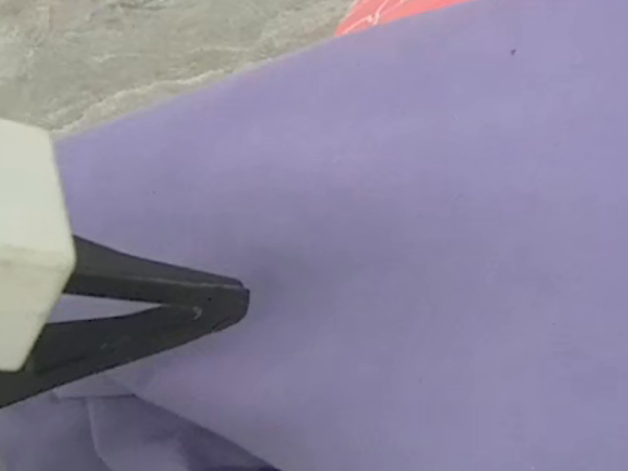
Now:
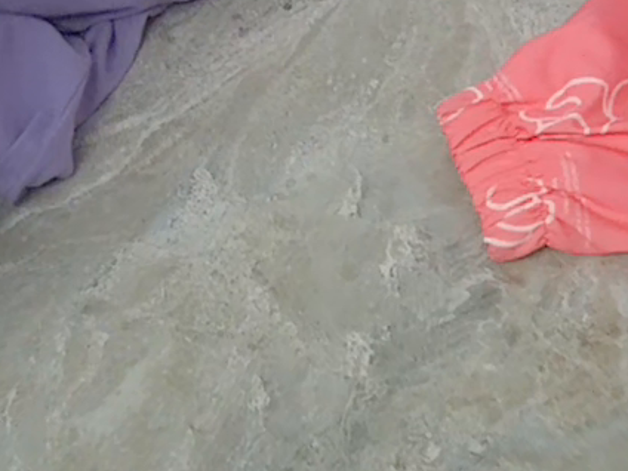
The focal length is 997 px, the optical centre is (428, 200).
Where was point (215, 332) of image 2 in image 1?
out of view
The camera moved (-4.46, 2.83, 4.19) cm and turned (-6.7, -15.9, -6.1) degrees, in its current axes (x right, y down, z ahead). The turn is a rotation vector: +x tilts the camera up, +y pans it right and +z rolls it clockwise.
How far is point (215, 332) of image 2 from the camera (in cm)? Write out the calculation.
Same point in image 1: out of view, so can't triangulate
Estimated depth: about 40.1 cm
